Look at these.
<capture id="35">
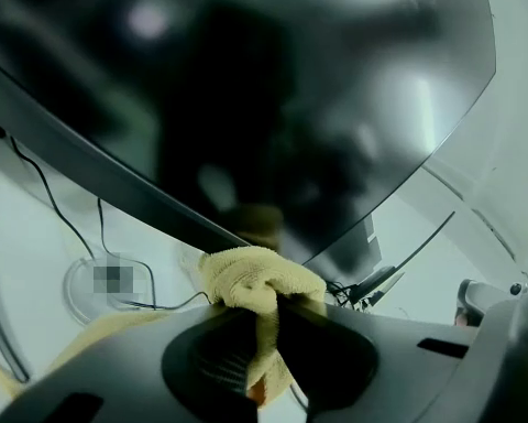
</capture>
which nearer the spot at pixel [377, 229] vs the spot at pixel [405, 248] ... spot at pixel [405, 248]
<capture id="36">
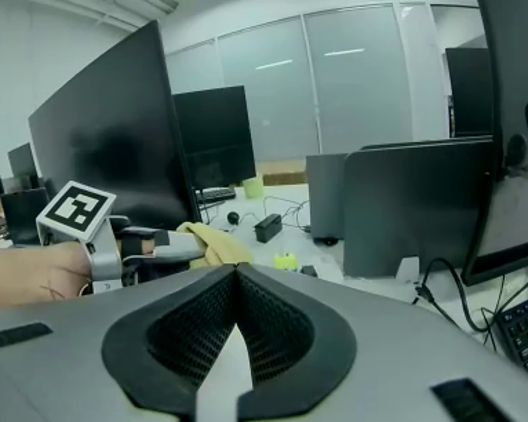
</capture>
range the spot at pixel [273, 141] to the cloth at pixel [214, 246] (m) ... 2.54
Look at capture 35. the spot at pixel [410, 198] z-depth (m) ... 2.60
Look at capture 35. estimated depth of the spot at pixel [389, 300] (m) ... 2.09
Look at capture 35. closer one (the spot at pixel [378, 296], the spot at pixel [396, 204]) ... spot at pixel [378, 296]
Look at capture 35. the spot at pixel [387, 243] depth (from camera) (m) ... 2.53
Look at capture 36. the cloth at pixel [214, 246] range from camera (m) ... 0.25
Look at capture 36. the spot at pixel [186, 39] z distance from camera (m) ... 2.16
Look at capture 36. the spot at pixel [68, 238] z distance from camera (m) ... 0.16
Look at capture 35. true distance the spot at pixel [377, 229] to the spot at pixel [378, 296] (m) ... 1.97
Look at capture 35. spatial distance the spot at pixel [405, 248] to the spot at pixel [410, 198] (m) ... 1.02
